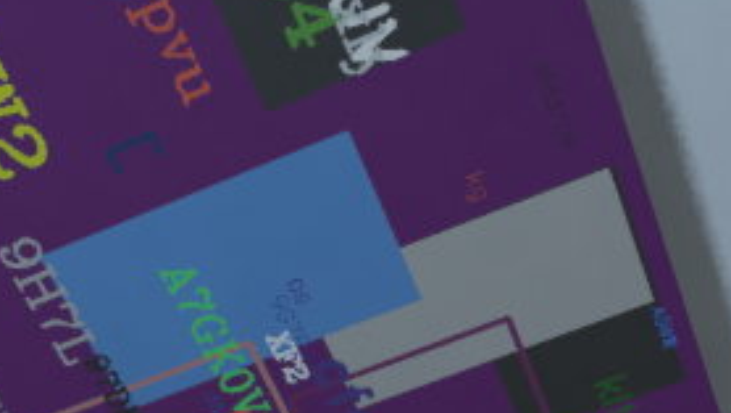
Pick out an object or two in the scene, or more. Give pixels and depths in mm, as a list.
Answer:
- book (132,301): 162 mm

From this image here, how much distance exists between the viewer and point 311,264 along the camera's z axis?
160 millimetres

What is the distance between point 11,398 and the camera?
0.548ft

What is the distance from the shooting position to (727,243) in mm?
176

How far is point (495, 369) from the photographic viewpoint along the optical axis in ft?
0.55
